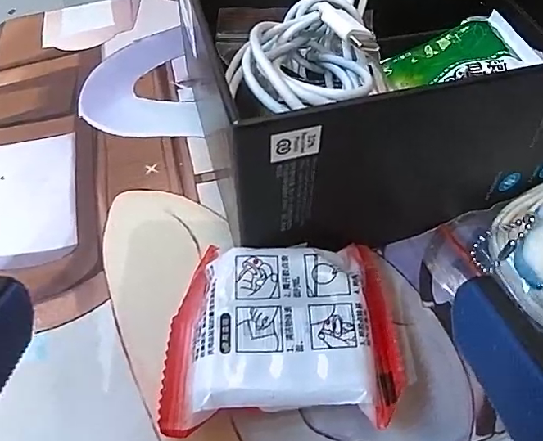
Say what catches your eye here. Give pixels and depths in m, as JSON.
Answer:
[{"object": "green packet", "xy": [452, 61], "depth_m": 0.202}]

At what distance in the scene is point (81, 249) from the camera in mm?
178

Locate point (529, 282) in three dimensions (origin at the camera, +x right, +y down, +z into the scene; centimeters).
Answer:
(7.6, 2.1, 13.5)

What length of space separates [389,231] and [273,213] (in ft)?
0.167

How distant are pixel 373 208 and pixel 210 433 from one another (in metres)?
0.086

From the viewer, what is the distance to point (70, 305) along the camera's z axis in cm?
16.5

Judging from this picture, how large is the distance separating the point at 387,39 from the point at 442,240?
12.0cm

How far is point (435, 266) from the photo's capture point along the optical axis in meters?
0.176

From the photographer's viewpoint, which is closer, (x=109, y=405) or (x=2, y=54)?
(x=109, y=405)

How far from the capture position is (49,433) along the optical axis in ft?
0.454

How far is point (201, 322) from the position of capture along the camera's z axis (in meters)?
0.139

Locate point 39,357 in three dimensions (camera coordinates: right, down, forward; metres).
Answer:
(-0.076, 0.049, 0.153)

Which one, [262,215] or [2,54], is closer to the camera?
[262,215]

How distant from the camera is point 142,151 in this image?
0.207m

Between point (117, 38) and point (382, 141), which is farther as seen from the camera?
point (117, 38)

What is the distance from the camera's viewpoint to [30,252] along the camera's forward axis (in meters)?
0.176

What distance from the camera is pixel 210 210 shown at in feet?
0.622
